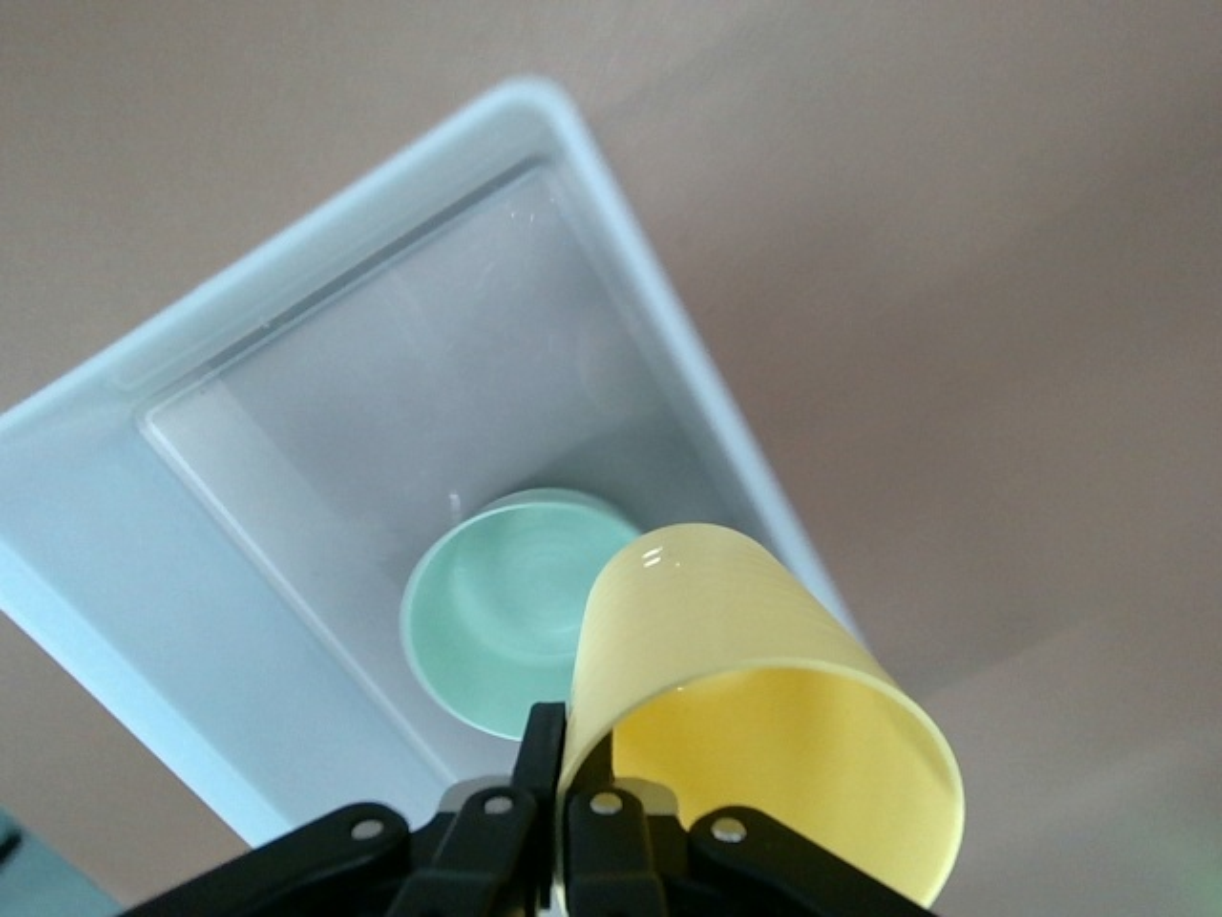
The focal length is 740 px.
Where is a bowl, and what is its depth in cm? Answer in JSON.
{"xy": [487, 610], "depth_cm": 36.3}
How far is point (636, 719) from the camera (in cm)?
22.1
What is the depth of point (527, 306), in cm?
31.1
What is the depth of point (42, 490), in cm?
30.0
